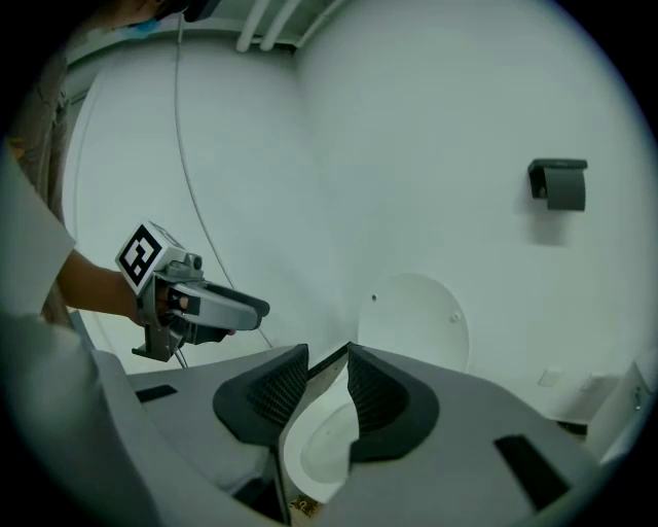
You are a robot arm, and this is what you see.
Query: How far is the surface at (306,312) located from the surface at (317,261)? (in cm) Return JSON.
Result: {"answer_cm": 33.0}
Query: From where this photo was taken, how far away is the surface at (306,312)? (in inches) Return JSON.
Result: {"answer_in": 37.7}
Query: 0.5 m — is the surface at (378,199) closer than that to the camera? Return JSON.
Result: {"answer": false}
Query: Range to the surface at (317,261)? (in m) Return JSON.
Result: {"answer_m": 0.986}
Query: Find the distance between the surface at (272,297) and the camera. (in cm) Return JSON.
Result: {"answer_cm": 82.5}
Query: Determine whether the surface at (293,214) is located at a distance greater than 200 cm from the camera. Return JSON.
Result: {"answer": false}
